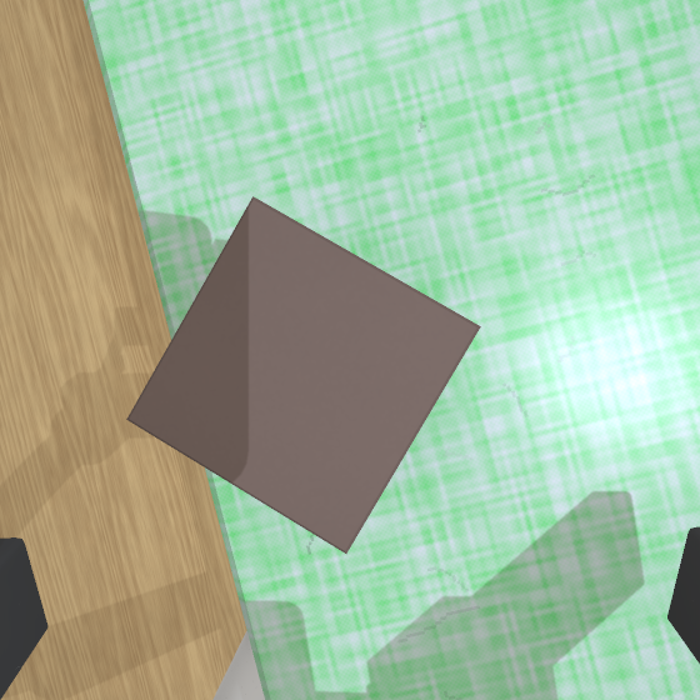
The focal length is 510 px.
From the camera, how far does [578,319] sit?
99mm

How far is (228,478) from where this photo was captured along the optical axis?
0.225 feet

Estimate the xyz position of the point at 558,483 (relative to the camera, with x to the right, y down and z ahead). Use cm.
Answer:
(4.1, 2.6, 10.0)

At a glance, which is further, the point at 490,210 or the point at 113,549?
the point at 113,549

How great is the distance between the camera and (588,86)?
0.325 ft

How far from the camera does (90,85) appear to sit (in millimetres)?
995

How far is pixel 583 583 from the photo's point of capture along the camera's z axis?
0.099 m

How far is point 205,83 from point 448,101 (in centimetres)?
4.9

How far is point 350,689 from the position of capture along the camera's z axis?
0.336 feet

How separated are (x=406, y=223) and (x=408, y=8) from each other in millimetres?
43

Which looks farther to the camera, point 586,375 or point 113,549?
point 113,549

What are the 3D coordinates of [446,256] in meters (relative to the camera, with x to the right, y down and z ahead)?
(0.019, -0.018, 0.101)

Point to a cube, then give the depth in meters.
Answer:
(303,374), 0.068 meters

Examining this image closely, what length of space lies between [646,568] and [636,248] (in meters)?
0.062

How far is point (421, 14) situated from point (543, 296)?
0.061 meters

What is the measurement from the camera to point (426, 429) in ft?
0.333

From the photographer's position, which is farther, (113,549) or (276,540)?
(113,549)

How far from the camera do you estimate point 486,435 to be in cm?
10.1
